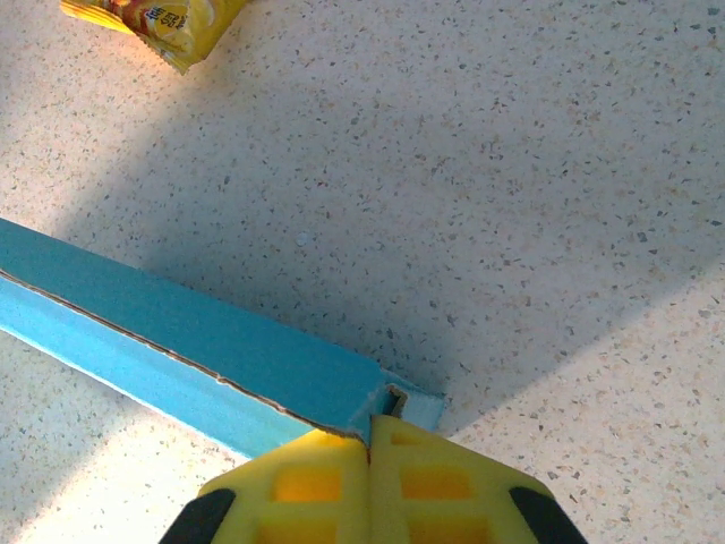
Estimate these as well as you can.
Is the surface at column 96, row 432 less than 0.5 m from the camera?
Yes.

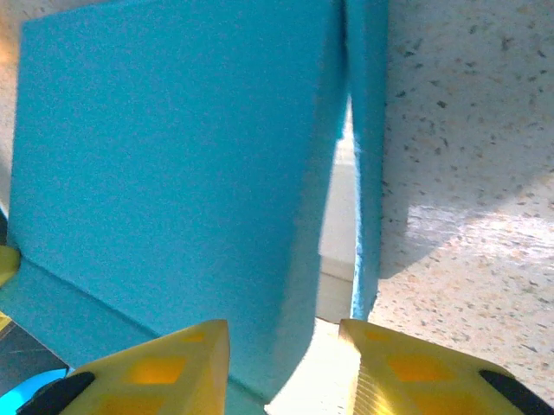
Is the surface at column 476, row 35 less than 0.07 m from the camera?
No.

